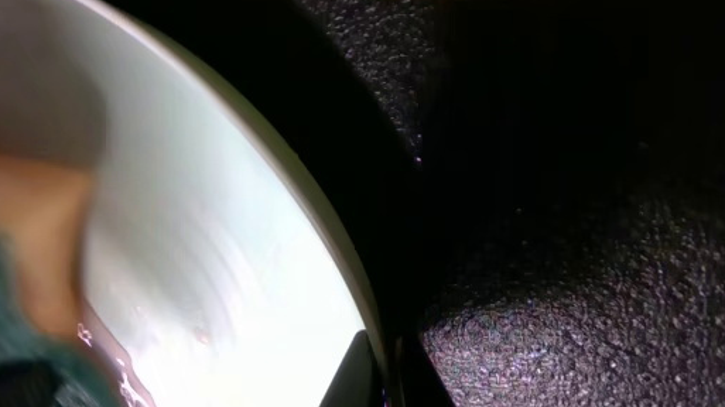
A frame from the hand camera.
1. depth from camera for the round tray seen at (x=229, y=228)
The z-distance from the camera to the round tray seen at (x=229, y=228) is 4.3 inches.
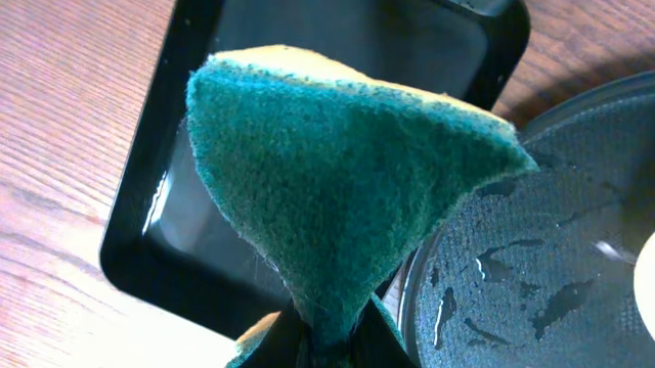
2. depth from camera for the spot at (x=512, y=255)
The z-distance from the camera to the spot at (x=512, y=255) is 9.8 inches.
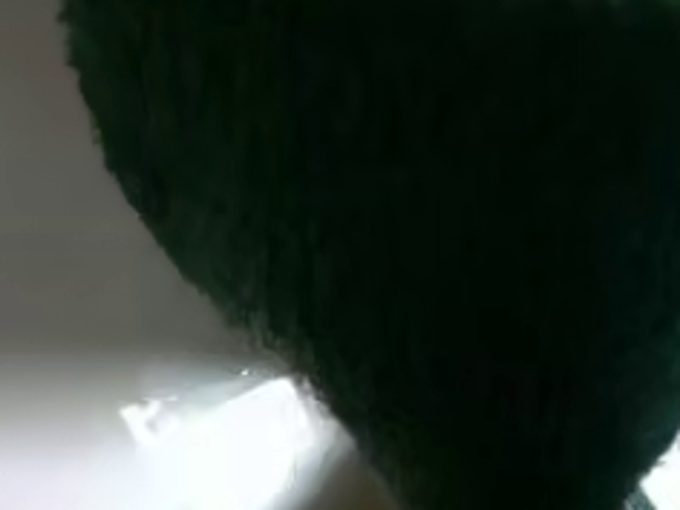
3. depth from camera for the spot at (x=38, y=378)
The z-distance from the camera to the spot at (x=38, y=378) is 4.5 inches.
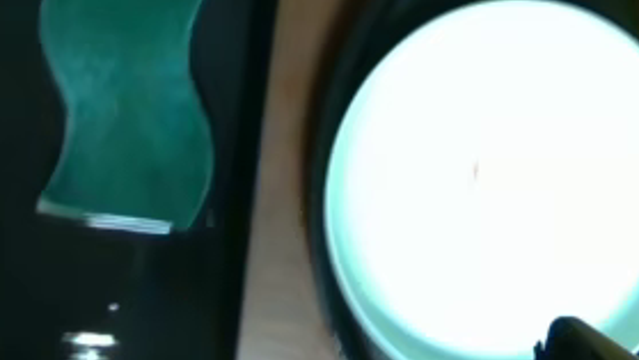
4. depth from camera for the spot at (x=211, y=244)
The z-distance from the camera to the spot at (x=211, y=244) is 14.0 inches.
